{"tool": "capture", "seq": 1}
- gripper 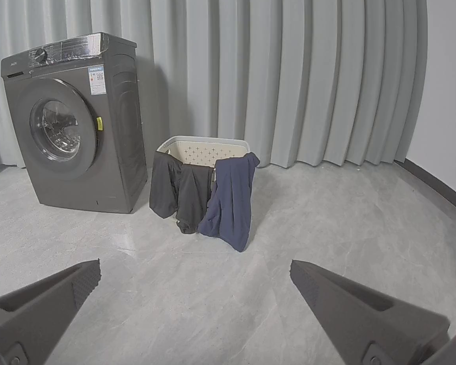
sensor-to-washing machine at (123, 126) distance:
32.0 inches
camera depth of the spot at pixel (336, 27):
40.2 inches
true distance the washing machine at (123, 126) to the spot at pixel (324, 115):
49.6 inches
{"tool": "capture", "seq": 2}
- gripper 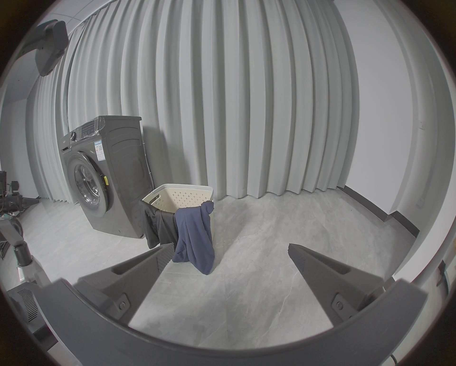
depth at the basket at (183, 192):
30.7 inches
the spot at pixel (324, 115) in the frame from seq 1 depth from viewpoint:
52.3 inches
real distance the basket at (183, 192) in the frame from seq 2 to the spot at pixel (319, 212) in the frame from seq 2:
45.9 inches
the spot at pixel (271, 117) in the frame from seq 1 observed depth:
51.5 inches
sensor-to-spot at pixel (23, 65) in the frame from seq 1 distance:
19.8 inches
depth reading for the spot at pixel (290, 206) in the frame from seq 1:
44.0 inches
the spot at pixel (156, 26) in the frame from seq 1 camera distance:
37.4 inches
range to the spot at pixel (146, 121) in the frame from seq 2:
33.9 inches
